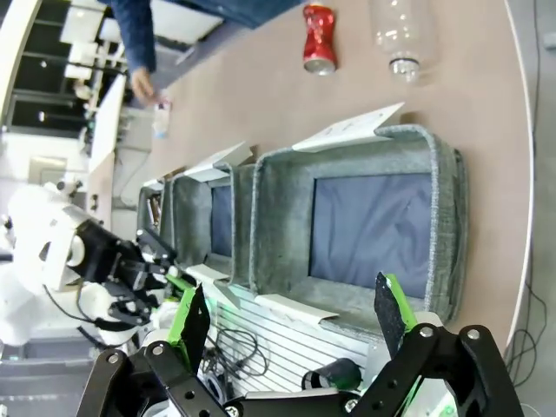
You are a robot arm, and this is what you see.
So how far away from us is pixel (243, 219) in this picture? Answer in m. 0.527
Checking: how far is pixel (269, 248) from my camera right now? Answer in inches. 19.3
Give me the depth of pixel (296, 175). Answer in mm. 491
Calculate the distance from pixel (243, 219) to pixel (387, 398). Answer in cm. 46.4
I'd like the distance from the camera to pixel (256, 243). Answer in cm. 47.2
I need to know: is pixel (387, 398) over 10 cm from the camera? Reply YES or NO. NO
